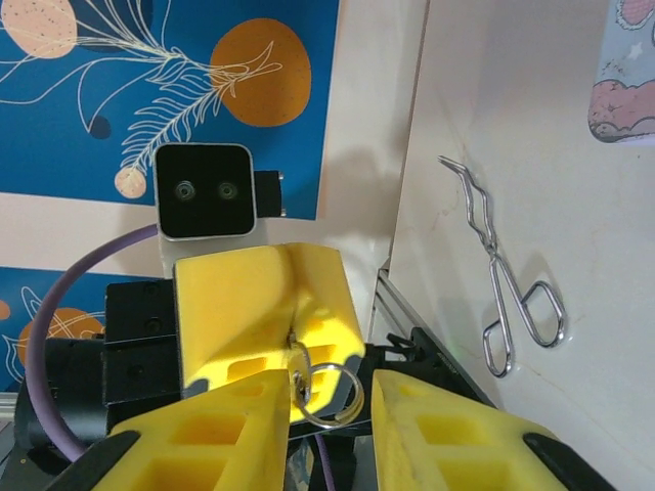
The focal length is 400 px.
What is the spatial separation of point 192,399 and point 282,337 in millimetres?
26

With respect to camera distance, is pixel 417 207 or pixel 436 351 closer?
pixel 436 351

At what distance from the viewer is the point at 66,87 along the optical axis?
2.010 ft

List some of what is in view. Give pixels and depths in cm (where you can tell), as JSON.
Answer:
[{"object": "padlock", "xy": [300, 371], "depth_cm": 10.5}, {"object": "thin silver ring", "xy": [353, 407]}]

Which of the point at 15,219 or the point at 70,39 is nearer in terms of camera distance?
the point at 70,39

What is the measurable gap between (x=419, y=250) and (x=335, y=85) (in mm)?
306

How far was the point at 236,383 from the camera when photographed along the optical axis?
0.082m

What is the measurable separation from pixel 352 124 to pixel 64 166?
47.1cm

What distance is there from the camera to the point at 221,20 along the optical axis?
24.13 inches

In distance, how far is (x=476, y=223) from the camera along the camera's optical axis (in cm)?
40.3

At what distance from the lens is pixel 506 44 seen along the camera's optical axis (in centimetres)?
37.6

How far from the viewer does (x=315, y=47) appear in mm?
637

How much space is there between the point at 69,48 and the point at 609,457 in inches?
30.89

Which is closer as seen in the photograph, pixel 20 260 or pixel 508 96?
pixel 508 96

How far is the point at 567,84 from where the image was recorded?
28.9 centimetres

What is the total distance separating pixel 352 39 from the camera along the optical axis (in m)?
0.640

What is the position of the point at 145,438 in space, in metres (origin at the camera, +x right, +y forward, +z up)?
(-0.028, 0.062, -0.030)

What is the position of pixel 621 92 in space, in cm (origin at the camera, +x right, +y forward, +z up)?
(11.4, 15.3, 5.9)
